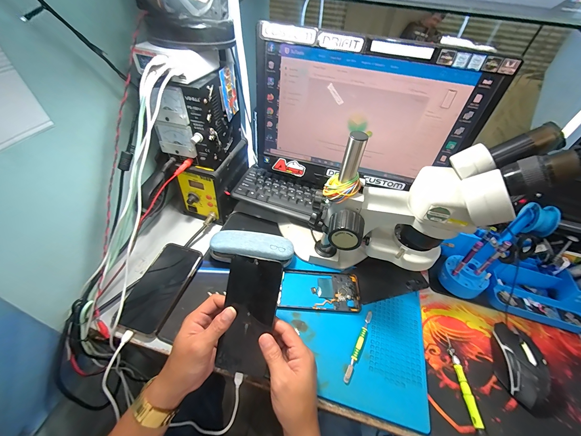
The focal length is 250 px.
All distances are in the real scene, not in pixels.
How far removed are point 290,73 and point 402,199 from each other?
277 millimetres

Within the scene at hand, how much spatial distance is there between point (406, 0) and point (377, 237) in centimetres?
49.0

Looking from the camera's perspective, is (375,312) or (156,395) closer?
(156,395)

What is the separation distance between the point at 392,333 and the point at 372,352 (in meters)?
0.051

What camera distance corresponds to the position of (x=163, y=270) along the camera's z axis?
1.653 ft

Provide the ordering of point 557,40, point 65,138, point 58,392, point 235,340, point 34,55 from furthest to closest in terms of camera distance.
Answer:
point 557,40
point 235,340
point 58,392
point 65,138
point 34,55

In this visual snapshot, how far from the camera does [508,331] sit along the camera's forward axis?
0.409 m

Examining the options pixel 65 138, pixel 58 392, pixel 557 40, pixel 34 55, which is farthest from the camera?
pixel 557 40

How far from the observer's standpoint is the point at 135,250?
47.9 cm

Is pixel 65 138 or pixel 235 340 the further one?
pixel 235 340

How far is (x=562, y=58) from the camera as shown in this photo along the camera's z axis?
745 mm

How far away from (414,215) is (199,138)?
0.360 meters

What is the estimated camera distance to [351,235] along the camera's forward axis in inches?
13.71

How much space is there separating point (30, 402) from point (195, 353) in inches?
11.78

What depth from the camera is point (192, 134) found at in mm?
414

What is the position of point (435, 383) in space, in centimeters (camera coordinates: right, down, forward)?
(21.8, 24.9, 37.0)

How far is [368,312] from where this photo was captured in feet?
1.419

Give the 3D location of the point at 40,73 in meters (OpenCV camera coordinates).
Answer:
(-0.294, -0.169, 0.289)

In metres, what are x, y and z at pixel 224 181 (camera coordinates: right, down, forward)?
(-0.133, -0.074, 0.495)

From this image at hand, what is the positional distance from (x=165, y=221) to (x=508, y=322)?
688mm

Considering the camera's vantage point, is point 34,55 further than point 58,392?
No

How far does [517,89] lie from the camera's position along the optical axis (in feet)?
2.940

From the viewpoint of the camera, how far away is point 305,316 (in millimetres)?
423
